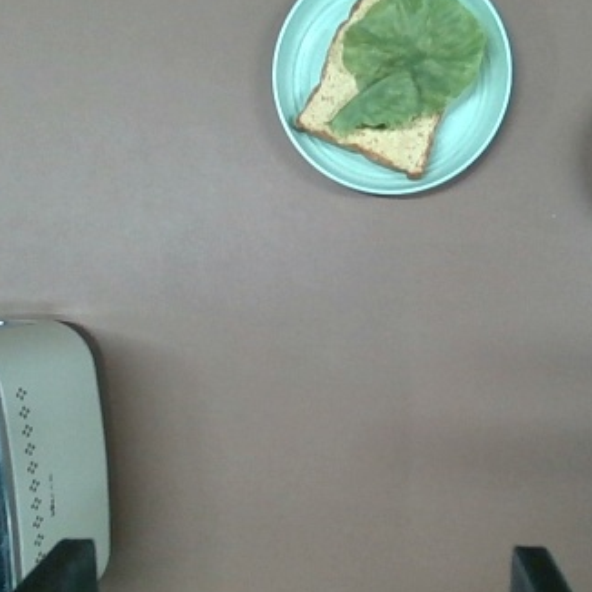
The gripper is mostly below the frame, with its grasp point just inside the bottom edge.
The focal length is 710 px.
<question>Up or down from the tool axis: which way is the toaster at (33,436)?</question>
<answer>down</answer>
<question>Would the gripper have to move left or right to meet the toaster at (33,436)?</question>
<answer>left</answer>
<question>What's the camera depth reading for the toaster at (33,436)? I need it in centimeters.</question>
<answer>50.6 centimeters</answer>
